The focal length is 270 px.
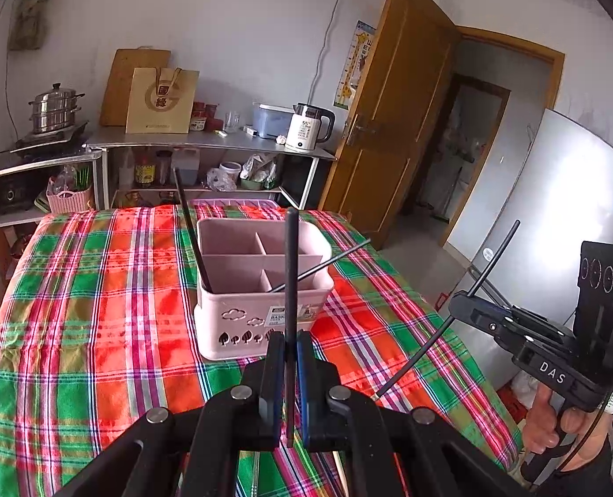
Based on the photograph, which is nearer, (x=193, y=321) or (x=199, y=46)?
(x=193, y=321)

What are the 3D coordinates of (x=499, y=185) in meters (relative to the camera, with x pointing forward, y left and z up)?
(2.211, -1.975, 0.685)

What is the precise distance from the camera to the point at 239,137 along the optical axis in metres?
1.276

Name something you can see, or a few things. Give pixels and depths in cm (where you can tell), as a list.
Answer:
- wooden door [388, 106]: 135.6 cm
- plaid tablecloth [88, 313]: 27.1 cm
- fridge [560, 208]
- steamer pot [55, 109]
- pink divided utensil caddy [265, 287]
- kettle [309, 126]: 120.2 cm

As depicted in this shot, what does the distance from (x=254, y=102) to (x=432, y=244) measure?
7.677 ft

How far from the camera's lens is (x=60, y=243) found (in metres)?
0.345

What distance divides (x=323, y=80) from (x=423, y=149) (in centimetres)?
86.4

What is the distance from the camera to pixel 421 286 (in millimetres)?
1998

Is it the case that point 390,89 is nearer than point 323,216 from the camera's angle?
No

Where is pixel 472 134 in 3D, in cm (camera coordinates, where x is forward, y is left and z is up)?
(299.7, -229.7, 161.9)

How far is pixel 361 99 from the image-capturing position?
1.233 meters

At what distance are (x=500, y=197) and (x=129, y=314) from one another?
3.000m

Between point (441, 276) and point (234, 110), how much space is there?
2.135 metres

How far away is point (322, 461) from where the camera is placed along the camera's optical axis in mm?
223

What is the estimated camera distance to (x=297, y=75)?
142.8 cm

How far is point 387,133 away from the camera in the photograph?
1.476 meters

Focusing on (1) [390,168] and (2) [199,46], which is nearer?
(2) [199,46]

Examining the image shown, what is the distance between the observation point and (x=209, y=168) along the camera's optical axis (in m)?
1.481
